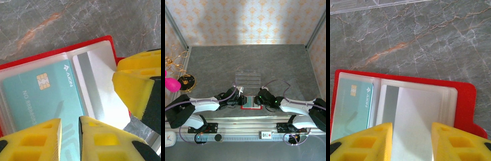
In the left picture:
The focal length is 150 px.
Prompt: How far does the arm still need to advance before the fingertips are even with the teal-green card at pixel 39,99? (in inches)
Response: Something like 0.7 in.

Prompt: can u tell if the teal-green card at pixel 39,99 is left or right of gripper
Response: Left!

